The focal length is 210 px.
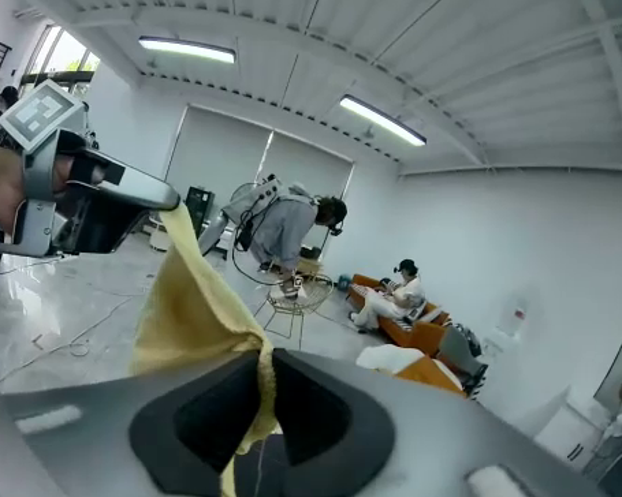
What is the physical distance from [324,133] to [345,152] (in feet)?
1.870

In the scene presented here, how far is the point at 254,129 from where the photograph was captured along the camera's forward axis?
359.2 centimetres

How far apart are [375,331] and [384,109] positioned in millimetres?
3195

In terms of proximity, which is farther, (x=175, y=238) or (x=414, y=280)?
(x=414, y=280)

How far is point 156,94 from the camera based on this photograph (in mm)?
2743

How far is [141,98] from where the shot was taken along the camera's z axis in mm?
2660

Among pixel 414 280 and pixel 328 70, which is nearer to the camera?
pixel 328 70

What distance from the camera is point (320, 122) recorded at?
3629 millimetres

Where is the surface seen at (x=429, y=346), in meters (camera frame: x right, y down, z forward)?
(1.507, 1.183, 2.363)

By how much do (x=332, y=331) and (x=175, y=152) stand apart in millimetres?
4172

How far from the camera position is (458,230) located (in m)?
2.949

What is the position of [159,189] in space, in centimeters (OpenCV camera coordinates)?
(-14.4, -5.9, 16.2)

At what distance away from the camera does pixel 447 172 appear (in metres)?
3.349

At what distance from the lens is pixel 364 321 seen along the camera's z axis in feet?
9.786

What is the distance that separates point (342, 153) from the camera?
160.97 inches

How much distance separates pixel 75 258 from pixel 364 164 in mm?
5076

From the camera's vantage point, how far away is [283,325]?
87.90 inches

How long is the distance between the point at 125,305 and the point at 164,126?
356.6 cm

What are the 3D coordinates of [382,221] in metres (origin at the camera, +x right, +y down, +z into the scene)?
(1.611, -0.592, 4.692)

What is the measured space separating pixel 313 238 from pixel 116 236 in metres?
4.464

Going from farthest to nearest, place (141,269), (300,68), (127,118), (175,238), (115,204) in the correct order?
(127,118)
(300,68)
(141,269)
(175,238)
(115,204)

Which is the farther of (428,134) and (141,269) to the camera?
(428,134)

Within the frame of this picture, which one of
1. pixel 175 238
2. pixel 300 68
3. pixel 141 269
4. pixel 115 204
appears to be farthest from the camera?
pixel 300 68
